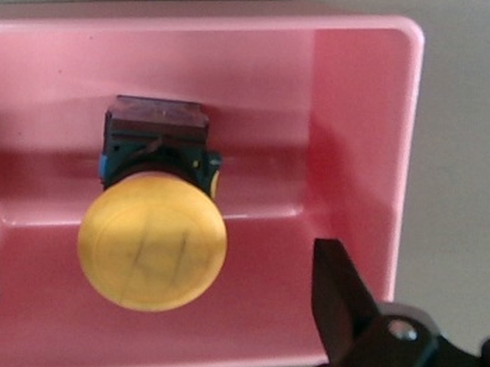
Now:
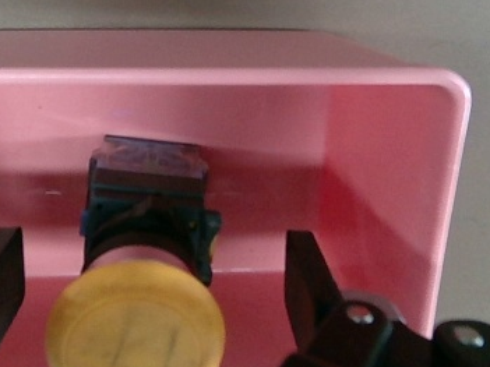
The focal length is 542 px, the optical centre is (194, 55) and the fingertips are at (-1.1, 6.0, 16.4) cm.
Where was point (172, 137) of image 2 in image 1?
[176, 96]
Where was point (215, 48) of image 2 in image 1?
[212, 8]
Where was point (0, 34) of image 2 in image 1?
[25, 5]
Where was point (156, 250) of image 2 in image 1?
[168, 174]
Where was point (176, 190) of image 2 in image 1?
[182, 134]
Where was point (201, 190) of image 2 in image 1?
[203, 136]
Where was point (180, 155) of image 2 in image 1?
[184, 110]
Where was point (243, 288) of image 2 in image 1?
[242, 231]
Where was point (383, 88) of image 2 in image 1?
[351, 35]
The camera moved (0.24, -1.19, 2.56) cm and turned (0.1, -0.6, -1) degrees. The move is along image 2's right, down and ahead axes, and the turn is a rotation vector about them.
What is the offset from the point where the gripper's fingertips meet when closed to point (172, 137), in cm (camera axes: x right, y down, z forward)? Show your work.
In image 1: (176, 96)
Lens distortion: small
Corrected for the turn = (176, 96) rotated by (-0.1, 0.6, 1) degrees = (181, 97)
Shift in y = 97 - 137 = -40 px
Pixels from centre = 97 - 55 = 42 px
Depth = (focal length * move down - pixels from centre * move ahead) / shift = (542 * (-1.19) - 42 * 2.56) / (-40) = (-644.98 - 107.52) / (-40) = -752.5 / (-40) = 18.8 cm
Right of the camera = (x - centre x) * depth / focal length = (172 - 194) * 18.8 / 542 = -0.8 cm
Down from the camera = (y - centre y) * depth / focal length = (137 - 55) * 18.8 / 542 = 2.8 cm
From the fingertips = (right, down, depth) - fingertips = (-0.8, 2.8, 18.8) - (-1.1, 6.0, 16.4) = (0.3, -3.2, 2.4) cm
Would the fingertips close on that exact spot? no
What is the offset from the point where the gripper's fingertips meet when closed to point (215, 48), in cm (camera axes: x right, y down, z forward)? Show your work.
In image 1: (212, 8)
Lens distortion: small
Corrected for the turn = (212, 8) rotated by (-0.1, 0.6, 1) degrees = (218, 9)
Shift in y = 9 - 48 = -39 px
Pixels from centre = 9 - 55 = -46 px
Depth = (focal length * move down - pixels from centre * move ahead) / shift = (542 * (-1.19) - (-46) * 2.56) / (-39) = (-644.98 - (-117.76)) / (-39) = -527.22 / (-39) = 13.5 cm
Right of the camera = (x - centre x) * depth / focal length = (215 - 194) * 13.5 / 542 = 0.5 cm
Down from the camera = (y - centre y) * depth / focal length = (48 - 55) * 13.5 / 542 = -0.2 cm
From the fingertips = (right, down, depth) - fingertips = (0.5, -0.2, 13.5) - (-1.1, 6.0, 16.4) = (1.6, -6.2, -2.9) cm
Would the fingertips close on that exact spot? no
